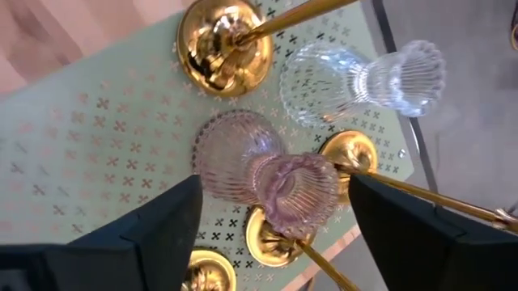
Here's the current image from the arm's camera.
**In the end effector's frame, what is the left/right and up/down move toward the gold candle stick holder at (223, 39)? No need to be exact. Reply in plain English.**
The sideways and vertical offset from the gripper's axis to the gold candle stick holder at (223, 39) is 3 centimetres to the left and 6 centimetres up.

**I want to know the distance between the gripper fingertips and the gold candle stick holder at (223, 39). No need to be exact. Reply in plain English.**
About 10 centimetres from the gold candle stick holder at (223, 39).

